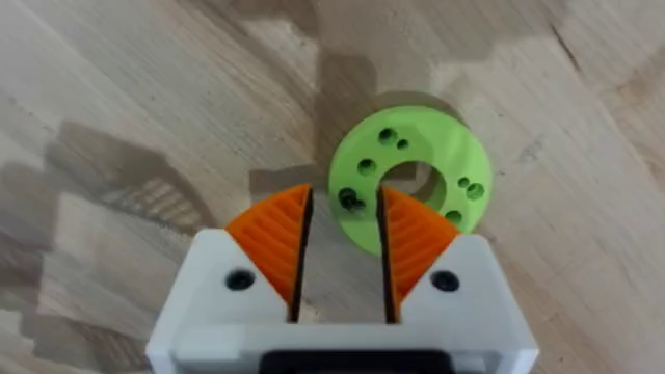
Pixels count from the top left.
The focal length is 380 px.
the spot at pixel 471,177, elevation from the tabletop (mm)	20
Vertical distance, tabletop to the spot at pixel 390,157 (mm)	20
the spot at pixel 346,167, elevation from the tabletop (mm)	19
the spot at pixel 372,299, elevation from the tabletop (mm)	0
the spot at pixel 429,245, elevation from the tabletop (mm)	119
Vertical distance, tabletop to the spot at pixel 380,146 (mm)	20
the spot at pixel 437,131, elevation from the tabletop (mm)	20
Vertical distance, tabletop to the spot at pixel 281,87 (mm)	0
